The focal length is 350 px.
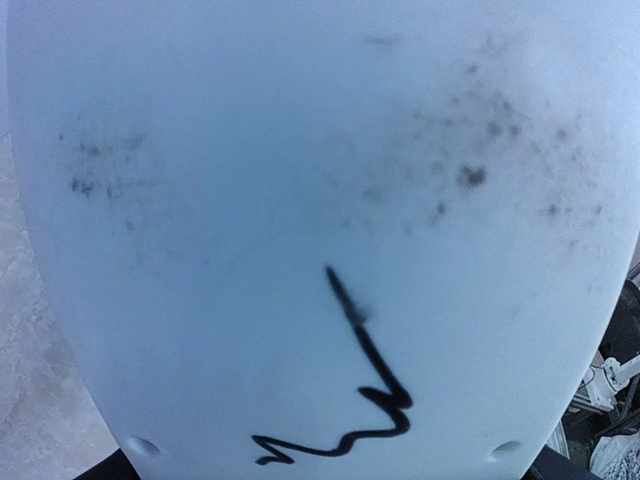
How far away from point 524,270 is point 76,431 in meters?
0.397

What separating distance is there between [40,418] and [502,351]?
401 mm

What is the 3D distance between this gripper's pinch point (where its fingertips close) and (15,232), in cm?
48.9

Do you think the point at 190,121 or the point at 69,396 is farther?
the point at 69,396

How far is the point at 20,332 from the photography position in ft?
0.934

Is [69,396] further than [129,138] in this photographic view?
Yes

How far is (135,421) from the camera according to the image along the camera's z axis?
0.051 meters

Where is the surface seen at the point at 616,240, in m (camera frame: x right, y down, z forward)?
(0.041, 0.000, 0.037)

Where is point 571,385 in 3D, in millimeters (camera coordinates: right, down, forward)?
(42, 24, 45)

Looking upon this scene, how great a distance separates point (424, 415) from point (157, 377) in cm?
4.0

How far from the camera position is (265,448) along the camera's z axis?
5.1 centimetres

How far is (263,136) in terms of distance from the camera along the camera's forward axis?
3.5 centimetres

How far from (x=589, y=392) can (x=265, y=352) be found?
1.205m

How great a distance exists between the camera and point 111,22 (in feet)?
0.101

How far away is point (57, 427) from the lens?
24.9 centimetres

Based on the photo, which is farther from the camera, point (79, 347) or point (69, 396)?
point (69, 396)

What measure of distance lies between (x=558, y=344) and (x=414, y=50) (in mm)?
44

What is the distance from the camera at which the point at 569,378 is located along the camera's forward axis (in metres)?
0.045

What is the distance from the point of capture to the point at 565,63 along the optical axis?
0.030m

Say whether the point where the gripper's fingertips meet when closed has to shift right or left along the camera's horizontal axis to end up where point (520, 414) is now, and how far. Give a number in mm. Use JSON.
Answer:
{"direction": "right", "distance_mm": 32}

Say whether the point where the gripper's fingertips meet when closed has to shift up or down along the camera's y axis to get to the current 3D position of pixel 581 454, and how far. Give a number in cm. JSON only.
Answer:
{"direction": "down", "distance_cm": 55.0}

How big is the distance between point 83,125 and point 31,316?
418 mm

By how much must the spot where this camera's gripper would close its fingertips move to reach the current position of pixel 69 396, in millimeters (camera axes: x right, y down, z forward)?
(-263, 111, 184)

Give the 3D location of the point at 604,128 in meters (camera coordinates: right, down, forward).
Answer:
(0.035, -0.014, 0.032)

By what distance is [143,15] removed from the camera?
31 mm
